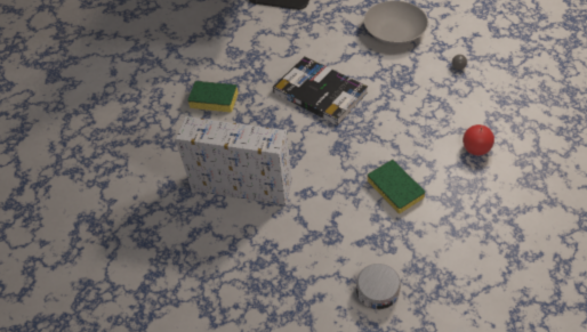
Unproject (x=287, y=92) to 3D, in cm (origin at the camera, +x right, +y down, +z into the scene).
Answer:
(-1.5, -17.5, 154.7)

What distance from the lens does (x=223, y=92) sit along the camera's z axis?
154.9 centimetres

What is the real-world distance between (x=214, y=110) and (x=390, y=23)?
53.9cm

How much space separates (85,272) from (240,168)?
368 millimetres

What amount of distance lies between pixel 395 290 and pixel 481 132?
422 millimetres

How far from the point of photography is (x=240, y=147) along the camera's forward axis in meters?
1.25

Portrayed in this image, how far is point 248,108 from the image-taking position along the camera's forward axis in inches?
61.11

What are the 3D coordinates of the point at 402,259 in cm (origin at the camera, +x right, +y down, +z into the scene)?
(21.8, 18.8, 126.8)

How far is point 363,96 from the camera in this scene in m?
1.55

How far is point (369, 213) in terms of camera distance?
134.2 centimetres

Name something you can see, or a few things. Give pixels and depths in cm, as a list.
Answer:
- book (320,90): 154.6 cm
- bowl (396,22): 171.6 cm
- sponge (395,186): 135.1 cm

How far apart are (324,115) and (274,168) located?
285mm

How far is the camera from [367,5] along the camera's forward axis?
1.77m

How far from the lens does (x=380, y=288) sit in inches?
47.00

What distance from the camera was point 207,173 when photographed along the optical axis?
4.411 feet
